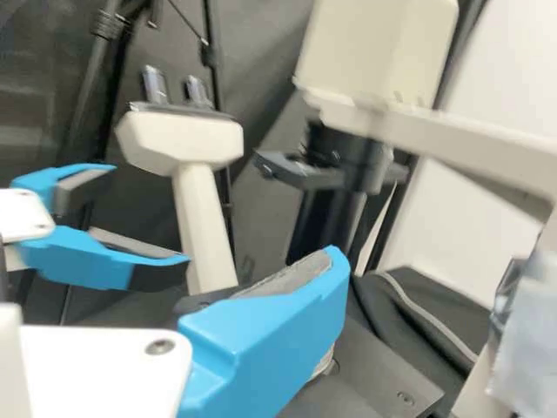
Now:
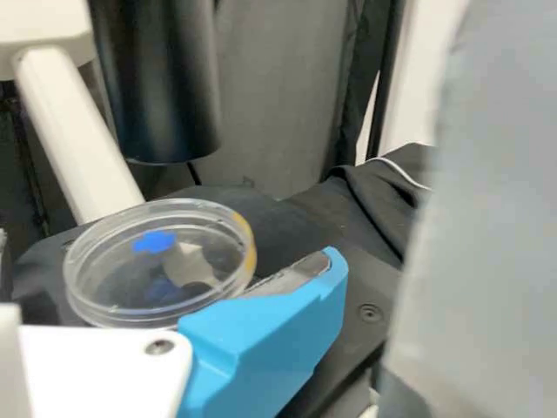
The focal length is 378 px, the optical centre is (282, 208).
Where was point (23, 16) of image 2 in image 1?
[195, 143]
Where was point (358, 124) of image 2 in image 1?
[364, 235]
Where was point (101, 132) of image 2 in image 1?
[222, 228]
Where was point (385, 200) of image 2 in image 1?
[385, 312]
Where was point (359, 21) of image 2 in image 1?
hidden
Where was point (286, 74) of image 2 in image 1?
hidden
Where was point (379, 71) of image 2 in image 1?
[389, 199]
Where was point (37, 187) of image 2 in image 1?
hidden
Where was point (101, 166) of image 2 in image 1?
[219, 252]
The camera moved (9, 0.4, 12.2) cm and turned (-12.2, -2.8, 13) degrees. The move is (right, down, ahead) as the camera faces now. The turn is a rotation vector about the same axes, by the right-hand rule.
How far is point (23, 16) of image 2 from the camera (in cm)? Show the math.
In image 1: (195, 143)
Lens distortion: small
With the camera's turn undone = (195, 143) rotated by (12.2, 2.8, -13) degrees = (188, 78)
Disparity in x = 188 - 23 = 165 px
Pixels from centre = 188 - 282 = -94 px
Depth = (focal length × move right - pixels from centre × move ahead) / disparity = (378 × 9 - (-94) × 12.2) / 165 = (3402 - (-1146.8)) / 165 = 4548.8 / 165 = 27.6 cm
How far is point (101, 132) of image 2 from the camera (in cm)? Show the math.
In image 1: (222, 228)
Lens distortion: small
With the camera's turn undone = (222, 228) rotated by (12.2, 2.8, -13) degrees = (237, 159)
Disparity in x = 237 - 101 = 136 px
Pixels from centre = 237 - 282 = -45 px
Depth = (focal length × move right - pixels from centre × move ahead) / disparity = (378 × 9 - (-45) × 12.2) / 136 = (3402 - (-549)) / 136 = 3951 / 136 = 29.1 cm
